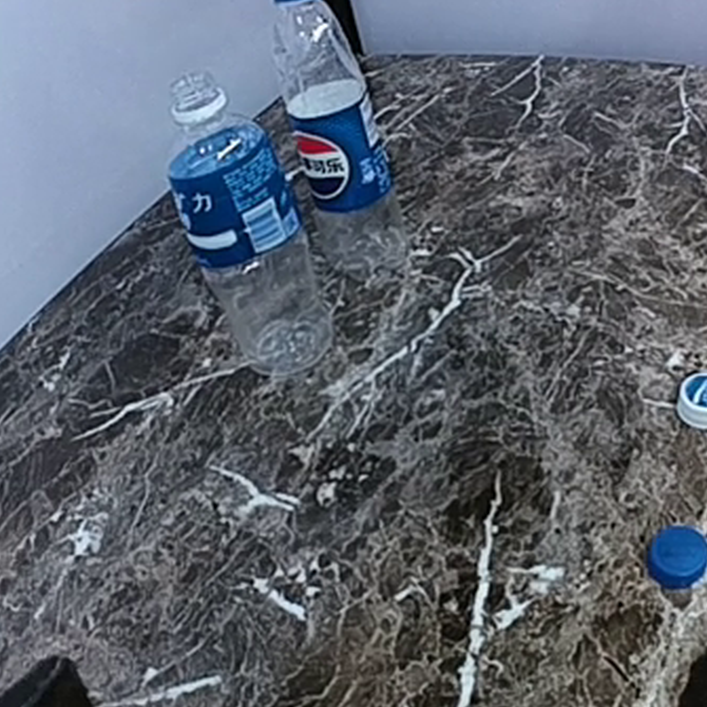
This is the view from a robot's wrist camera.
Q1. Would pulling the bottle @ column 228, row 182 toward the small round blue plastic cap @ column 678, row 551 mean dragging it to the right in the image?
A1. Yes

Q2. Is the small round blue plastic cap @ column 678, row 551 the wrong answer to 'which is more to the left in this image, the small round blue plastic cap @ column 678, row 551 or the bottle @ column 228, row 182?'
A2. Yes

